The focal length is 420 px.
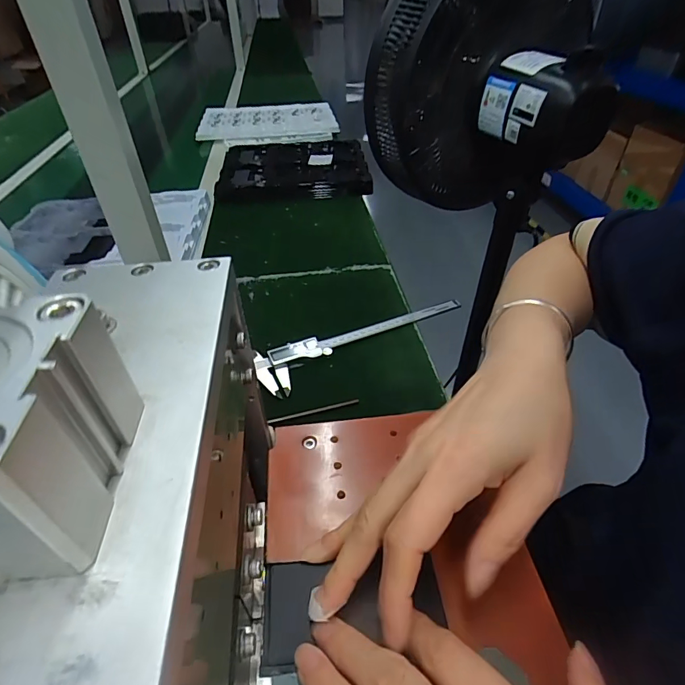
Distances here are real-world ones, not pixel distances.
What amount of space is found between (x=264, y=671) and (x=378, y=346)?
371mm

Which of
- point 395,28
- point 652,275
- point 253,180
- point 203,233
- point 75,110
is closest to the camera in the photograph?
point 652,275

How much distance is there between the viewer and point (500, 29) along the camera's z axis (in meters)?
0.58

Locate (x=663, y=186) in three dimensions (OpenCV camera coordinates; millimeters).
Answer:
(1324, -645, 1751)

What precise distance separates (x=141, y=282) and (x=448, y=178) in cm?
52.0

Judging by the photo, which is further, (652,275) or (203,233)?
(203,233)

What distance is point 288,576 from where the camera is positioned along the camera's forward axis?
0.21m

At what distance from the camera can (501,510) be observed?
195 millimetres

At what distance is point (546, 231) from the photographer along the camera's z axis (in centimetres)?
217.7

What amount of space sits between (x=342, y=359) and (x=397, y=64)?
0.39 m

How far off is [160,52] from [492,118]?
2292 mm

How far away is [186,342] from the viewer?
155mm

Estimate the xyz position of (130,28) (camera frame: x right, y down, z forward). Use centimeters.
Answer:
(-94.7, -140.1, 189.6)

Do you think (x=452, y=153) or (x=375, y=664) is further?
(x=452, y=153)

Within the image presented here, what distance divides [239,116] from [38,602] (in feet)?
4.56

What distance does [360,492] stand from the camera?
25.4 cm

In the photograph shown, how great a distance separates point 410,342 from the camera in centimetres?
52.6

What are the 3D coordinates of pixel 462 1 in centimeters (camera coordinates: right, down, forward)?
(14.6, -41.4, 51.6)

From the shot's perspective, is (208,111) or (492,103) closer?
(492,103)

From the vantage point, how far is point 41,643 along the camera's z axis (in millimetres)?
86

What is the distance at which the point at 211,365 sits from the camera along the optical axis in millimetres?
146

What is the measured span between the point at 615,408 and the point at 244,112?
1.26m

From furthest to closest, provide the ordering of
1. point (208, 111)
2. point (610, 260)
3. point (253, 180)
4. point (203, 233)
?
point (208, 111), point (253, 180), point (203, 233), point (610, 260)
